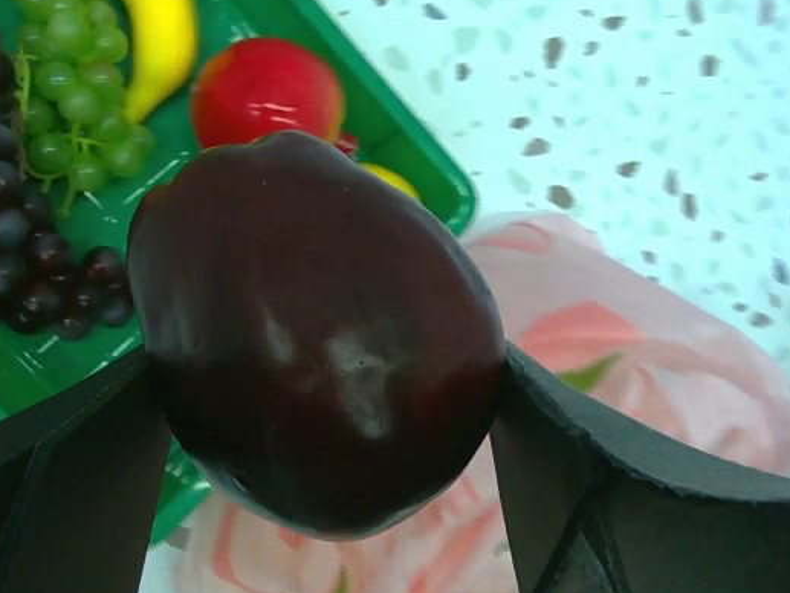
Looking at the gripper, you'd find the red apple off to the left in this shot.
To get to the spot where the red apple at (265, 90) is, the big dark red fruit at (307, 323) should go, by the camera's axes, 3.6 centimeters left, 8.7 centimeters up and 17.7 centimeters forward.
